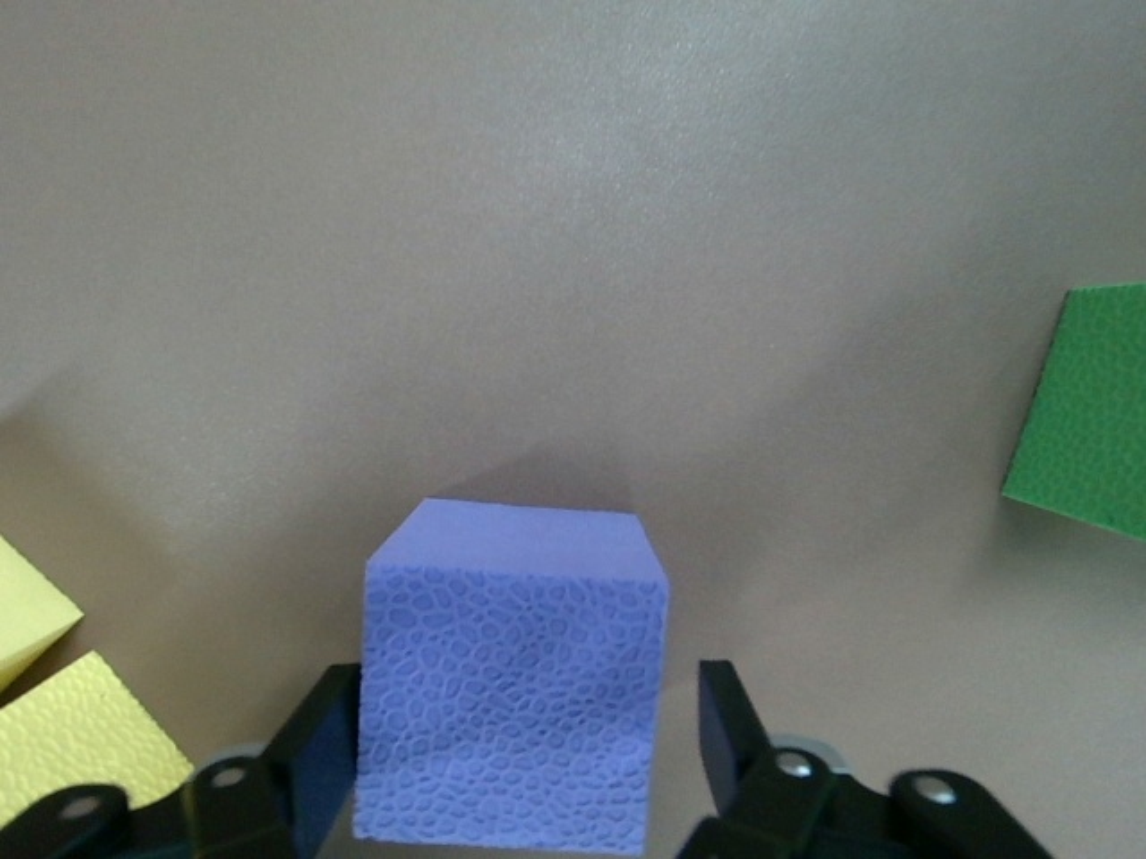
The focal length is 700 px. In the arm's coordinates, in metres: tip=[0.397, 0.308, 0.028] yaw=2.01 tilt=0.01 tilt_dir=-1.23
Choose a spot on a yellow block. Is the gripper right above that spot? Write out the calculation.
Yellow block: at (77, 729)
Spot straight below the gripper: (531, 684)
Offset right in the image ≈ -0.121 m
Offset up in the image ≈ -0.018 m
Image right, in the arm's axes = (cos(yaw), sin(yaw)) = (cos(2.01), sin(2.01)) = (-0.425, 0.905)
Image up, in the arm's axes = (-sin(yaw), cos(yaw)) = (-0.905, -0.425)
Move = offset right × image right + offset up × image up = -0.121 × (-0.425, 0.905) + (-0.018) × (-0.905, -0.425) = (0.068, -0.102) m
Target = tip + move = (0.397, 0.308) + (0.068, -0.102) = (0.465, 0.206) m
Distance to move = √(0.068² + (-0.102)²) = 0.123 m
Lined up (within 0.02 m)? 0.123 ≥ 0.02, so no
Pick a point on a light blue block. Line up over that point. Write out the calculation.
Light blue block: at (514, 627)
Spot straight below the gripper: (531, 684)
Offset right in the image ≈ -0.001 m
Offset up in the image ≈ 0.025 m
Image right, in the arm's axes = (cos(yaw), sin(yaw)) = (cos(2.01), sin(2.01)) = (-0.425, 0.905)
Image up, in the arm's axes = (-sin(yaw), cos(yaw)) = (-0.905, -0.425)
Move = offset right × image right + offset up × image up = -0.001 × (-0.425, 0.905) + 0.025 × (-0.905, -0.425) = (-0.022, -0.012) m
Target = tip + move = (0.397, 0.308) + (-0.022, -0.012) = (0.375, 0.296) m
Distance to move = √((-0.022)² + (-0.012)²) = 0.025 m
Lined up before the move (within 0.02 m)? 0.025 ≥ 0.02, so no
